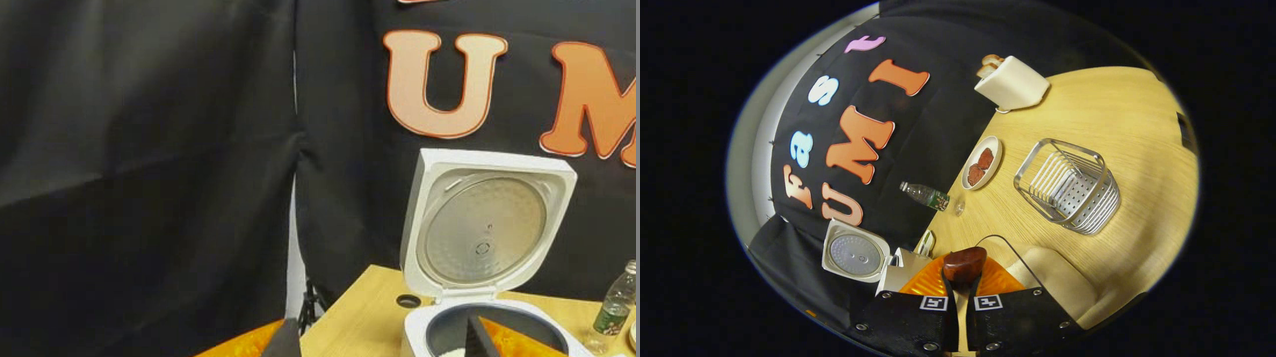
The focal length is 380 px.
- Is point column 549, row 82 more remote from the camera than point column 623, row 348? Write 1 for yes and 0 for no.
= 1
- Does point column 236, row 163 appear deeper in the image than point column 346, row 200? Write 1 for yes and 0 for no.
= 0
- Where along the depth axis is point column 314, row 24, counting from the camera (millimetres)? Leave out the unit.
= 998
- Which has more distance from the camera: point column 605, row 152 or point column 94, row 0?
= point column 605, row 152
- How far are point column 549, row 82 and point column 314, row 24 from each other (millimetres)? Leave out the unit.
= 670
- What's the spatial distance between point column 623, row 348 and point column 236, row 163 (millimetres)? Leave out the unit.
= 1015
